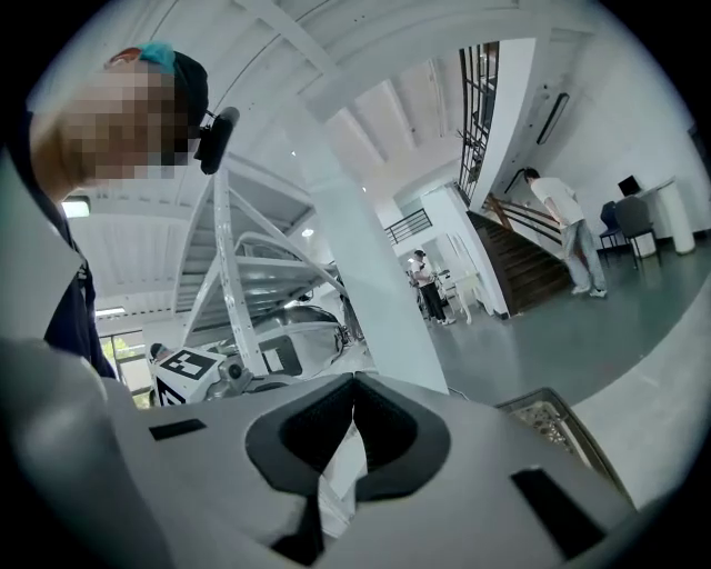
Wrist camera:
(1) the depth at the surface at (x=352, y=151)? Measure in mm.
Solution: 4022 mm
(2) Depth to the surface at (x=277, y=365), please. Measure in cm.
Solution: 52.7 cm
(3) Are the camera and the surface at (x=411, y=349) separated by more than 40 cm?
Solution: yes
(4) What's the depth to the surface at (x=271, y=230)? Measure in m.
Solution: 0.535 m
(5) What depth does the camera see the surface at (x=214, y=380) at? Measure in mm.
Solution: 174 mm
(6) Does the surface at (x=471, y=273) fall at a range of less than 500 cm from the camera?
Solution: yes
